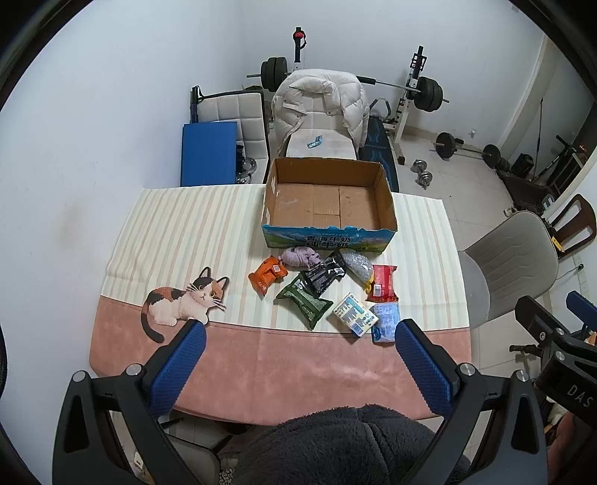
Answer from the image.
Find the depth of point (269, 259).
58.1 centimetres
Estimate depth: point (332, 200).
68.6 centimetres
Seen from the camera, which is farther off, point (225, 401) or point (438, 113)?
point (438, 113)
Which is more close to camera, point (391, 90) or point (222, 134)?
point (222, 134)
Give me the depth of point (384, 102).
170.1 centimetres
